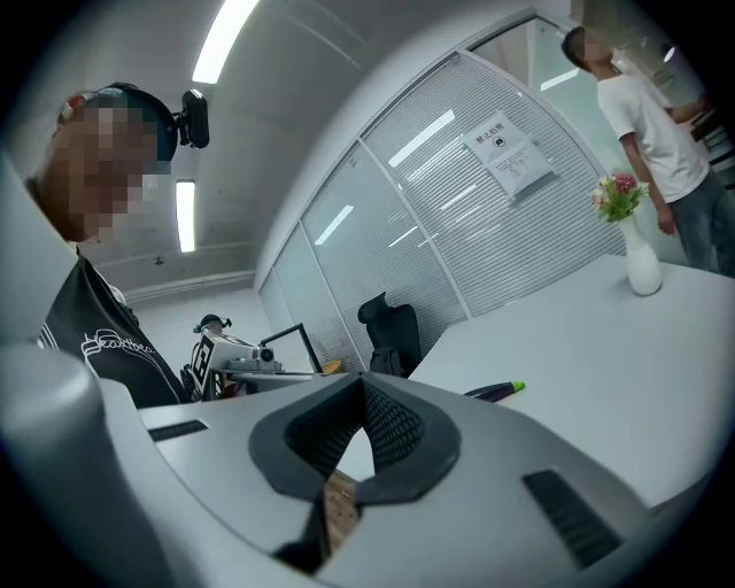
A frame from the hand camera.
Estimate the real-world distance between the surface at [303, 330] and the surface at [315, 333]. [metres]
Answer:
0.80 meters
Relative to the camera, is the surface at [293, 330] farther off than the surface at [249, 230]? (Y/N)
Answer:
N
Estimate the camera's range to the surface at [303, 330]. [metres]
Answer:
1.44 meters
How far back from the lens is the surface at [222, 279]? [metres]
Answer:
2.82 meters
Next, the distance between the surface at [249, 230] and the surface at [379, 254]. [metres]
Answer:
3.37 meters
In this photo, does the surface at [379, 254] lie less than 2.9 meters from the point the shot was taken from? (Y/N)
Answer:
Y
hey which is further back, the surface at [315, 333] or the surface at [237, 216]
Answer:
the surface at [237, 216]
